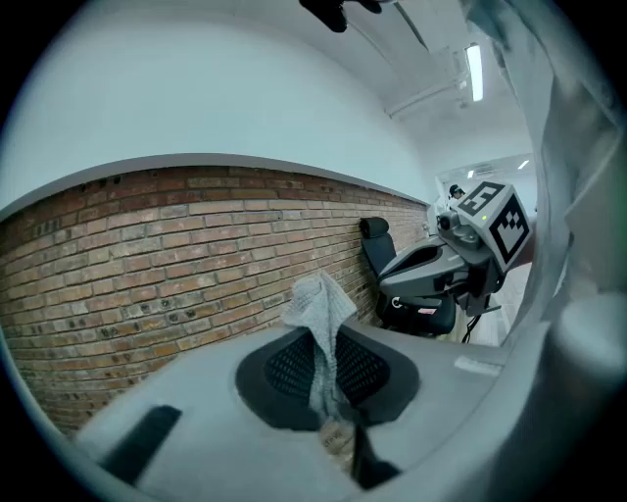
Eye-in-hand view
I need the actual distance from pixel (244, 298) to pixel (240, 213), not the on-screen one. Answer in a sentence. The distance separating pixel (244, 298) and pixel (240, 213) is roughly 38.9 cm.
Straight-line distance, pixel (365, 181) to pixel (430, 193)? Answer in a sentence. The real-world distance between pixel (365, 181) and pixel (430, 193) is approximately 291.2 cm.
What is the distance between the camera and pixel (399, 125)? Answer in a sentence. Pixel (399, 125) has a depth from the camera of 206.7 cm.
What is the direct line distance between pixel (288, 139) and pixel (240, 140)? Answer in a sentence. The straight-line distance between pixel (288, 139) and pixel (240, 140) is 24.8 cm.
What is the depth value of pixel (430, 193)? Answer in a sentence. From the viewpoint of this photo, pixel (430, 193) is 278.9 cm away.
